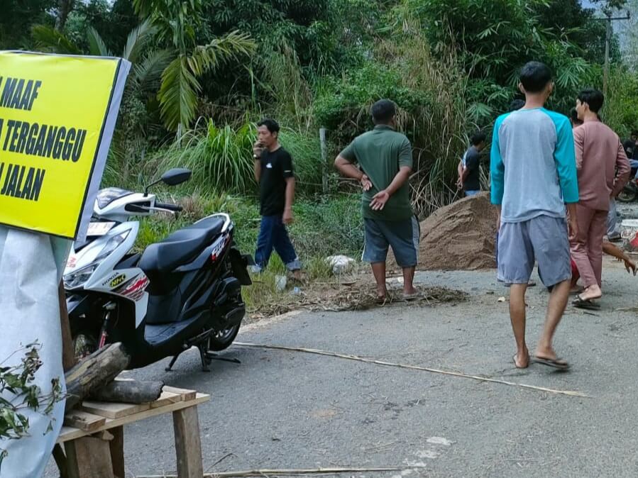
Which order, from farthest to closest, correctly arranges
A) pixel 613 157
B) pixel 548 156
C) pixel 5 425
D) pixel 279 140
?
1. pixel 279 140
2. pixel 613 157
3. pixel 548 156
4. pixel 5 425

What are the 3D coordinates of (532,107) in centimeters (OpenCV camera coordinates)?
(141, -87, 529)

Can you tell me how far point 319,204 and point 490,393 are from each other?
8.77 m

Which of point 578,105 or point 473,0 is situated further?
point 473,0

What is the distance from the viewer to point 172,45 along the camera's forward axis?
16778 millimetres

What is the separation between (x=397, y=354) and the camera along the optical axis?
5.93 meters

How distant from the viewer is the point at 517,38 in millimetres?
16029

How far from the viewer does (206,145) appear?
14.2 metres

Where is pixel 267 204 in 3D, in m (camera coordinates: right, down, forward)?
(-0.53, -0.36, 8.51)

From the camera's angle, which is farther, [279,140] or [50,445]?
[279,140]

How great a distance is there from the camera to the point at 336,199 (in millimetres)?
13653

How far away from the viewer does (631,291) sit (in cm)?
803

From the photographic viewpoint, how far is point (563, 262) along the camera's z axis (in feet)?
17.0

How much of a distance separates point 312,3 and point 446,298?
532 inches

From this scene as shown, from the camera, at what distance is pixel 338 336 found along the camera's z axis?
6.55 meters

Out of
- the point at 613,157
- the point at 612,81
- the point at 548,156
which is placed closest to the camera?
the point at 548,156

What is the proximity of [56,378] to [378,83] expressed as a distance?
1235 centimetres

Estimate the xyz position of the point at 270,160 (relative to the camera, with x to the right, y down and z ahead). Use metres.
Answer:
(-0.50, -0.81, 8.46)

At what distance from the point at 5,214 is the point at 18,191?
0.30ft

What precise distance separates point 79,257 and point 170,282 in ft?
2.41

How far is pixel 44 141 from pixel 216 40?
44.3 feet

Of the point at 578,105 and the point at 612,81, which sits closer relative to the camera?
the point at 578,105

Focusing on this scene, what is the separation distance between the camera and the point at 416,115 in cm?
1429
